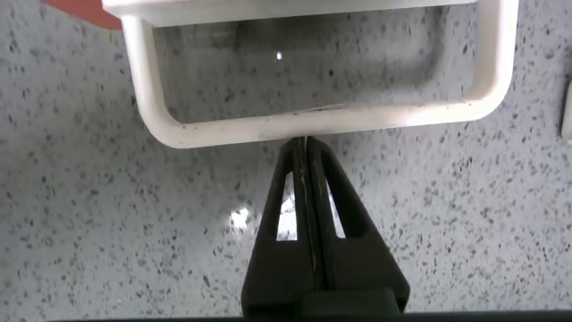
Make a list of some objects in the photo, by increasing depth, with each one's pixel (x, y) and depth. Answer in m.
white object: [498, 19], 0.113 m
white object: [567, 124], 0.164 m

